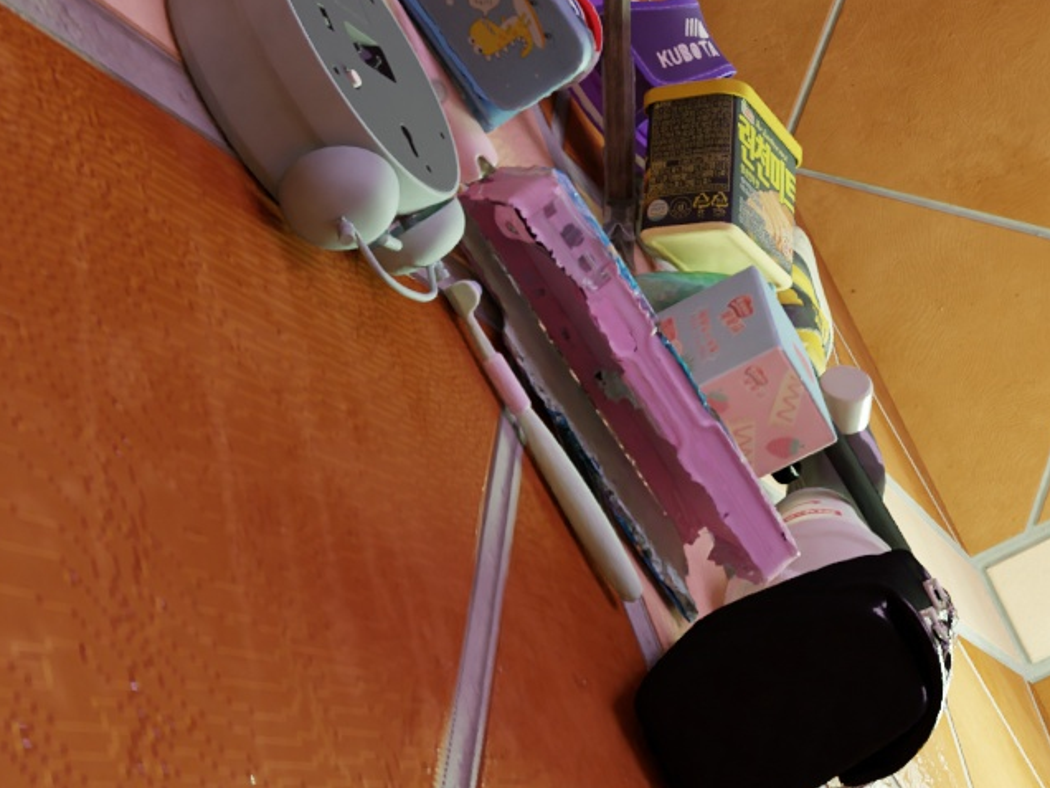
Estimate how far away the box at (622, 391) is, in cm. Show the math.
Opposite edges: (495, 168), (755, 584)
Actual span parallel to the image plane ≈ 23.1 cm
Span in the image = √((755 - 495)² + (584 - 168)²) = 491 px
Focal length ≈ 1510 px
Depth = focal length × actual span / span in the image = 1510 × 23.1 / 491 = 71.0 cm
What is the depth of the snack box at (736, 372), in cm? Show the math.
Opposite edges: (705, 288), (799, 461)
Actual span parallel to the image plane ≈ 11.4 cm
Span in the image = √((799 - 705)² + (461 - 288)²) = 197 px
Depth = focal length × actual span / span in the image = 1510 × 11.4 / 197 = 87.4 cm
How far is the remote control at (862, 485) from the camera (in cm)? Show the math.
Opposite edges: (837, 433), (897, 551)
Actual span parallel to the image plane ≈ 8.4 cm
Span in the image = √((897 - 837)² + (551 - 433)²) = 132 px
Depth = focal length × actual span / span in the image = 1510 × 8.4 / 132 = 96.1 cm
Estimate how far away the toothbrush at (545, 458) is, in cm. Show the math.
Opposite edges: (452, 281), (634, 602)
Actual span parallel to the image plane ≈ 15.5 cm
Span in the image = √((634 - 452)² + (602 - 281)²) = 369 px
Depth = focal length × actual span / span in the image = 1510 × 15.5 / 369 = 63.4 cm
